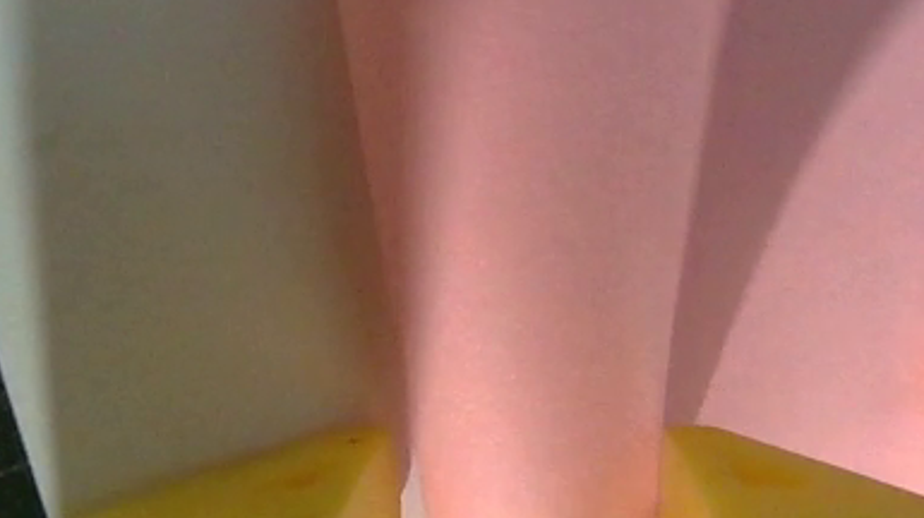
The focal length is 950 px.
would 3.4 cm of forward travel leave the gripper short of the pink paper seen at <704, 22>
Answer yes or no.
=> No
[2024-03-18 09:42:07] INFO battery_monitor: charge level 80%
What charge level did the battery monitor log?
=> The battery monitor logged a charge level of 80%.
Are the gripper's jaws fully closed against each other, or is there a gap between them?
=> There is a gap between the jaws, so the gripper isn't fully closed.
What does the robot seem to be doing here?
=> It seems to be gripping or reaching for a smooth pink item that lies between its fingers.
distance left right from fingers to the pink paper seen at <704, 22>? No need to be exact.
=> About 2 cm right.
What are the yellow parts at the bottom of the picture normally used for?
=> They look like gripper fingers, which are used for grasping and holding things.
